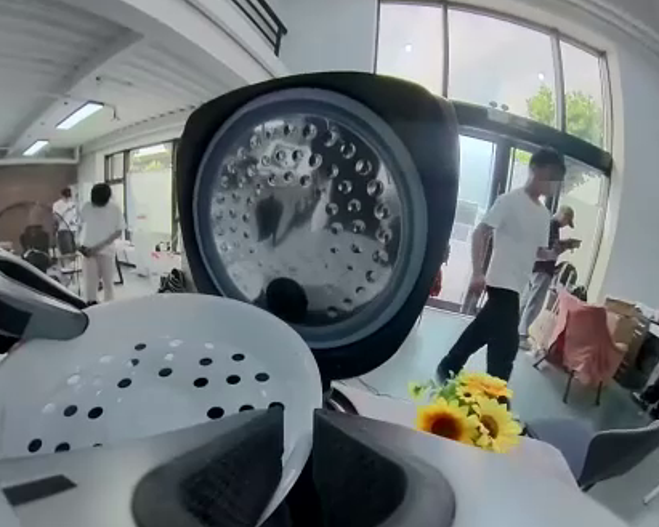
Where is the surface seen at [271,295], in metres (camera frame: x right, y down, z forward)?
(-0.059, 0.032, 0.242)

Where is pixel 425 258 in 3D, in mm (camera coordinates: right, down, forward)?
(71, -4, 177)

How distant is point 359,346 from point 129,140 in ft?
19.429

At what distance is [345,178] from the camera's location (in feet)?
0.610

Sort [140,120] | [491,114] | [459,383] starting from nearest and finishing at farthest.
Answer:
[459,383]
[491,114]
[140,120]

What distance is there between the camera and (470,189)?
115.56 inches

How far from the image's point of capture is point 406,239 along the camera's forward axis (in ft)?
0.592

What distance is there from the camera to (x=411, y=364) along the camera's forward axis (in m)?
1.884

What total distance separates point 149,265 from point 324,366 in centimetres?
441.9

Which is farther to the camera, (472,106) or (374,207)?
(472,106)

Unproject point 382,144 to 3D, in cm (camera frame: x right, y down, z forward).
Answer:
(3.8, -8.3, 16.4)

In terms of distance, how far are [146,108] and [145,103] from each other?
0.236 metres

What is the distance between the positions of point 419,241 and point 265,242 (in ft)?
0.451

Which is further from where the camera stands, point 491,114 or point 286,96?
point 491,114

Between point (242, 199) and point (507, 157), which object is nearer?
point (242, 199)

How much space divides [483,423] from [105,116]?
5.248 metres

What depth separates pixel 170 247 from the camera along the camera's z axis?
161.25 inches

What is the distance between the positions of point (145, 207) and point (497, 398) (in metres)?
5.651

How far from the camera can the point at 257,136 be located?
0.199m

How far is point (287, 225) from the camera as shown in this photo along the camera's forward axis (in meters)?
0.215

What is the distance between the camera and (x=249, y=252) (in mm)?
239

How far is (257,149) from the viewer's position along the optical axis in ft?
0.666

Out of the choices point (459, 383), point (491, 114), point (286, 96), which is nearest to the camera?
point (286, 96)
